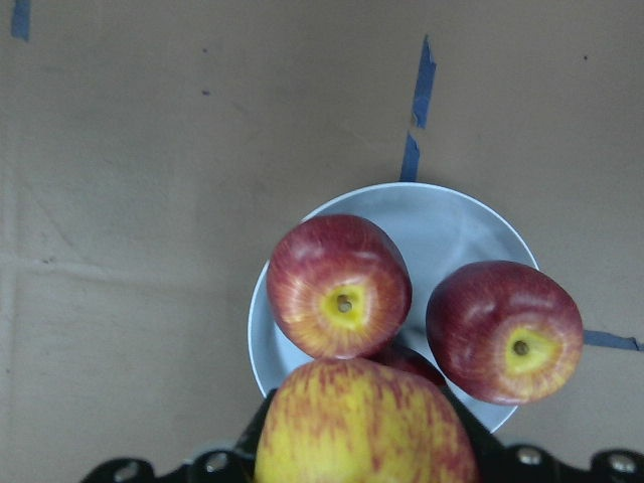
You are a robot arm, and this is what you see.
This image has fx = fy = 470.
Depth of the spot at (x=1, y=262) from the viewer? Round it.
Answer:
Roughly 28 centimeters.
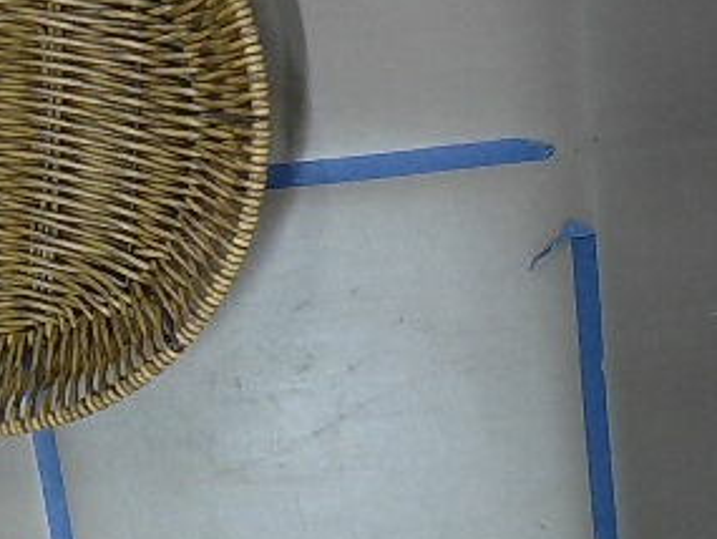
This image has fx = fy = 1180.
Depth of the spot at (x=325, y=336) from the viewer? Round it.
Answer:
Roughly 48 centimeters.
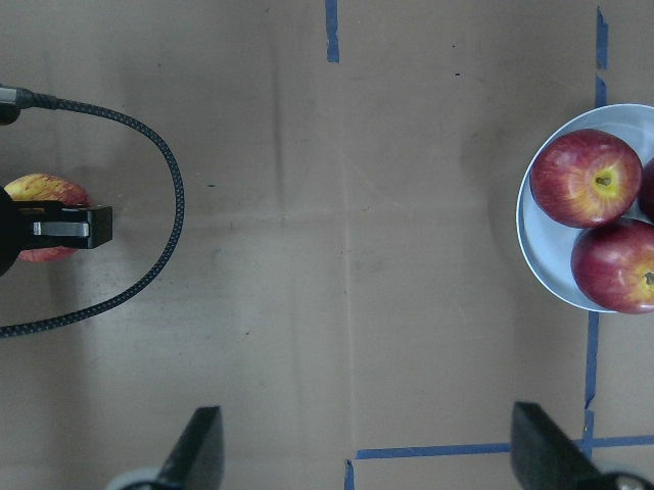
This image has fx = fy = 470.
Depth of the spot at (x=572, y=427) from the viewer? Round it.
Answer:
Roughly 46 centimeters.
